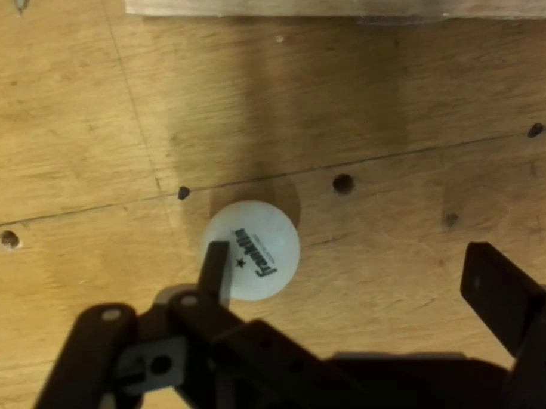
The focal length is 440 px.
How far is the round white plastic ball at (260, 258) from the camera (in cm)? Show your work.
Physical size ≈ 3.9 cm
Edges: (223, 208), (282, 288)
Size in the image = sqrt((282 - 223)^2 + (288 - 208)^2) = 99 px
Distance = focal length * physical size / size in the image = 440 * 3.9 / 99 = 17.3 cm
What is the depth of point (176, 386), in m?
0.115
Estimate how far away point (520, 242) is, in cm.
19.0
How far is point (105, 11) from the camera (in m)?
0.172
